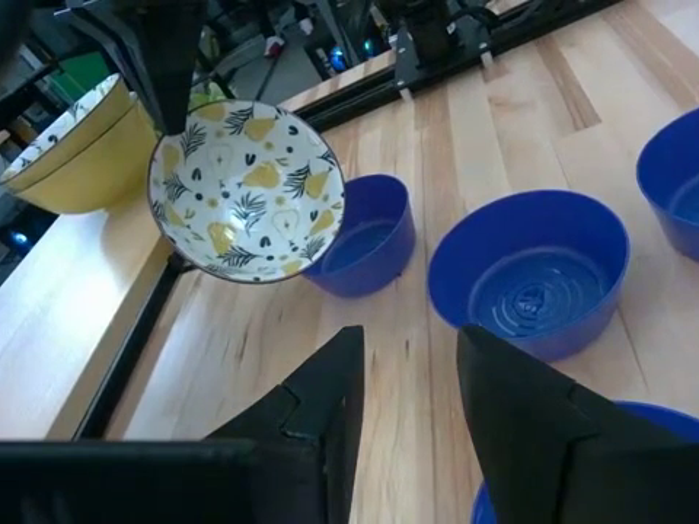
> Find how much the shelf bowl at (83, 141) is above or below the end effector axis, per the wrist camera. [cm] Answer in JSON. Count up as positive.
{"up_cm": 3}
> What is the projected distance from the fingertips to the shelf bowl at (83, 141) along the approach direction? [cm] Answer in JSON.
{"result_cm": 23}
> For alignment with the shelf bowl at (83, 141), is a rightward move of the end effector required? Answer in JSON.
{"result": false}
